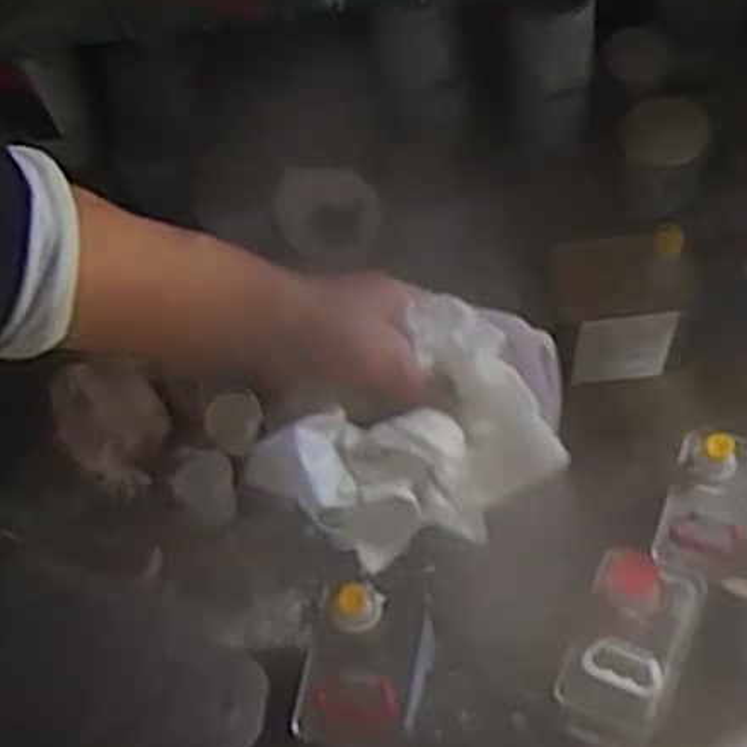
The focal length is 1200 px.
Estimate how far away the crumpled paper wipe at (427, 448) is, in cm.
66.8
